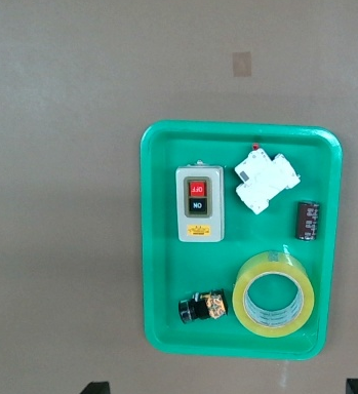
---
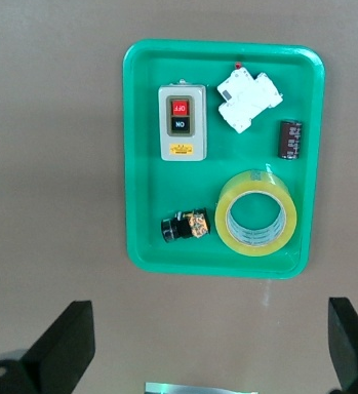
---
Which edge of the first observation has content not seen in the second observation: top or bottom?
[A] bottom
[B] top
[B] top
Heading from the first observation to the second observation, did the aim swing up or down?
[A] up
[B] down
[B] down
